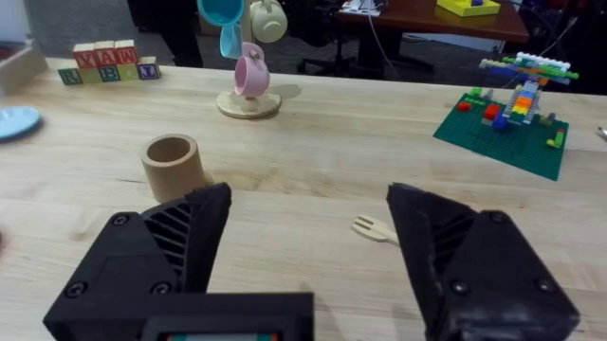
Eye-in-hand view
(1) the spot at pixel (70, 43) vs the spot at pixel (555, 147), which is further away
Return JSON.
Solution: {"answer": "spot at pixel (70, 43)"}
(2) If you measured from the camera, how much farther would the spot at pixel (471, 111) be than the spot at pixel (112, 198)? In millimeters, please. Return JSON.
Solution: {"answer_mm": 168}
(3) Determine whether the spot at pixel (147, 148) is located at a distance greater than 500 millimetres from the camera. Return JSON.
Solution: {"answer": false}
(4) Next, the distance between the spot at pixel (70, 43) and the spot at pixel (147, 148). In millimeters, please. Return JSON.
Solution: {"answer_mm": 3243}
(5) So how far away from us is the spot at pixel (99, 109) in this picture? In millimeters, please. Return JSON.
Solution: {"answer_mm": 531}
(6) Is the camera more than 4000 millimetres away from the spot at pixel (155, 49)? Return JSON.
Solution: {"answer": false}
